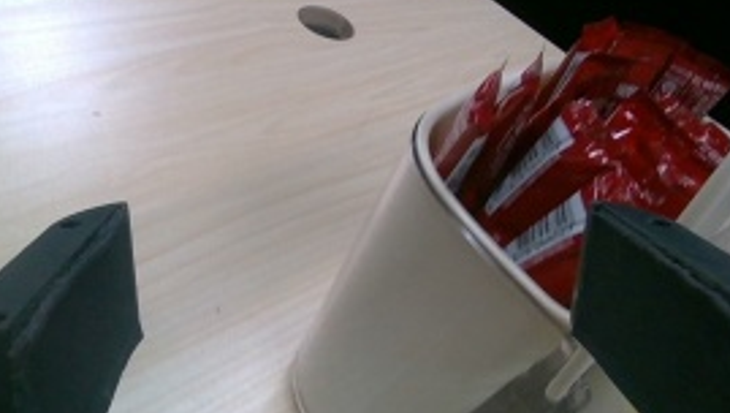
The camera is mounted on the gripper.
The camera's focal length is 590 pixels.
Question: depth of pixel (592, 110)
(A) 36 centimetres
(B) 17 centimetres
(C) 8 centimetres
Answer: B

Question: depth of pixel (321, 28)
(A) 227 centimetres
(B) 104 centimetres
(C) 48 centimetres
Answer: C

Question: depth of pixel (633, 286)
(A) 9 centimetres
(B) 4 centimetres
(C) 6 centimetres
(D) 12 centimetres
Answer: A

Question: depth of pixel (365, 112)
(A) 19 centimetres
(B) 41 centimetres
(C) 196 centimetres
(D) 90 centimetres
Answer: B

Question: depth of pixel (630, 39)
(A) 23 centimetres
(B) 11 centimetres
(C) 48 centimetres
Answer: A

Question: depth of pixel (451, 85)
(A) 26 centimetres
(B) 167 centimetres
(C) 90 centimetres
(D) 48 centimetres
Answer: D

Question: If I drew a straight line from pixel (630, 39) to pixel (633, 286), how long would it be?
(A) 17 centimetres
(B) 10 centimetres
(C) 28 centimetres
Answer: A

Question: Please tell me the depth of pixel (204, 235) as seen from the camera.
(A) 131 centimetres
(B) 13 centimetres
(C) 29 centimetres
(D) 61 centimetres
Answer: C

